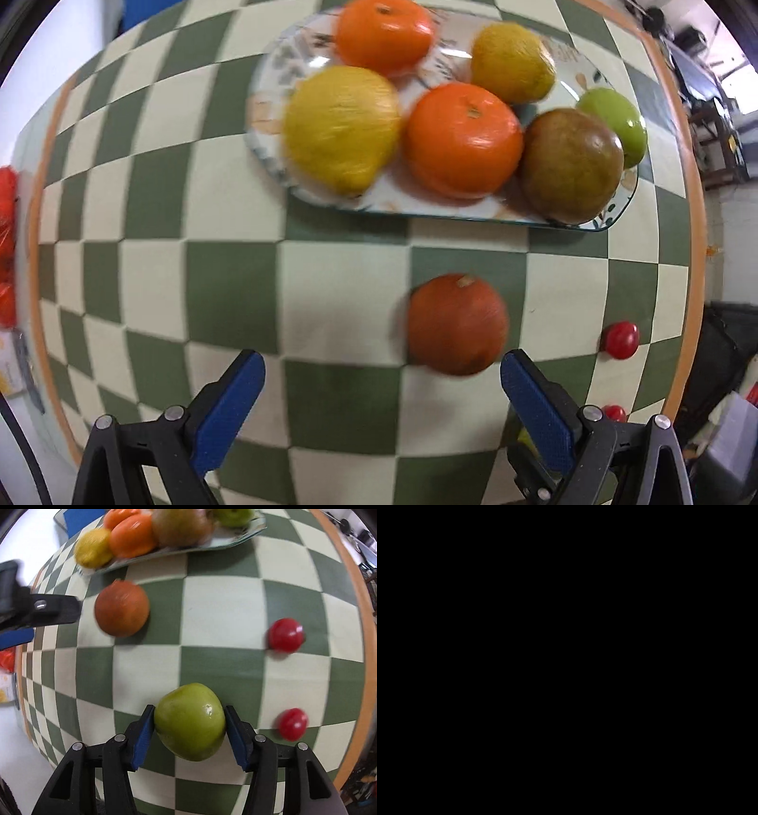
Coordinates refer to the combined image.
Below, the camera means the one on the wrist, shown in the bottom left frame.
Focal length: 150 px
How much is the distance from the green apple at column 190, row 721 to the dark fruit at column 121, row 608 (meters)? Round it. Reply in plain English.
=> The vector from the green apple at column 190, row 721 to the dark fruit at column 121, row 608 has a length of 0.10 meters.
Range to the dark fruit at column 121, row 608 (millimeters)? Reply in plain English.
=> The camera sees the dark fruit at column 121, row 608 at a depth of 108 millimeters.
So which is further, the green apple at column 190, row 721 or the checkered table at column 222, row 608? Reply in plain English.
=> In this photo, of the green apple at column 190, row 721 and the checkered table at column 222, row 608, the more distant one is the checkered table.
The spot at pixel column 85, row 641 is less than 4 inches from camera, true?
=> no
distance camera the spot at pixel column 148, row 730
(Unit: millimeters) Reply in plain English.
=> From the lens, the spot at pixel column 148, row 730 is about 94 millimeters away.
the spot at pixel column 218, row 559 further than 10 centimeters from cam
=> yes
